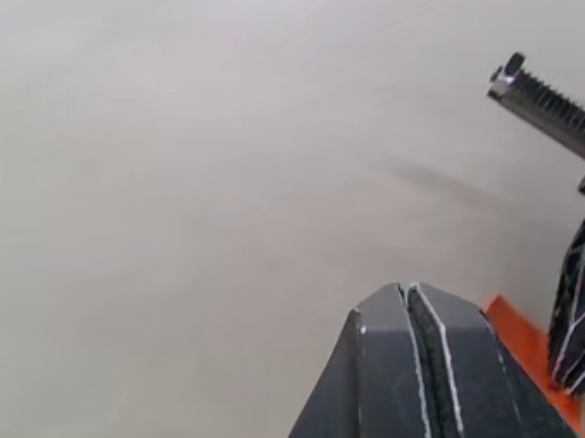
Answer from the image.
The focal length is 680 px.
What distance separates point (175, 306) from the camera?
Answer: In this image, the depth of point (175, 306) is roughly 19.4 centimetres.
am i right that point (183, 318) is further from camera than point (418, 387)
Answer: Yes.
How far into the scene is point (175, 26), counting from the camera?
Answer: Looking through the camera, point (175, 26) is about 33.2 centimetres away.
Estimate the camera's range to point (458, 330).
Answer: By my estimate, point (458, 330) is 7.4 centimetres from the camera.
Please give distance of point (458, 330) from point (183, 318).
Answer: A string stretched from point (458, 330) to point (183, 318) would measure 12.7 centimetres.
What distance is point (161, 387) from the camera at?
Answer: The camera's distance to point (161, 387) comes out to 17.2 centimetres.
